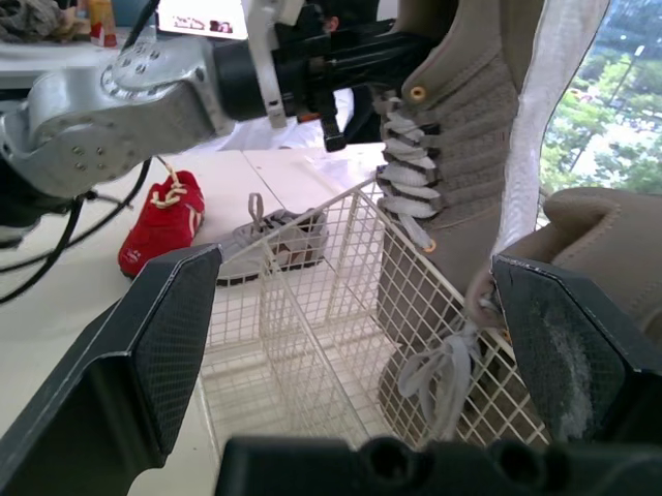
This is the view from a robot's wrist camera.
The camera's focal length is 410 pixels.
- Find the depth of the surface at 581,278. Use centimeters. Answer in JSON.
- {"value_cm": 8.0}
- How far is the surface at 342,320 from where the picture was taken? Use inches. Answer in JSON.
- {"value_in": 16.3}
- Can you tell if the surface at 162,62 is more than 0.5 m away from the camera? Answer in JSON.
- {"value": false}
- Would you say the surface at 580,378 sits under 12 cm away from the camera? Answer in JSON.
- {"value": true}
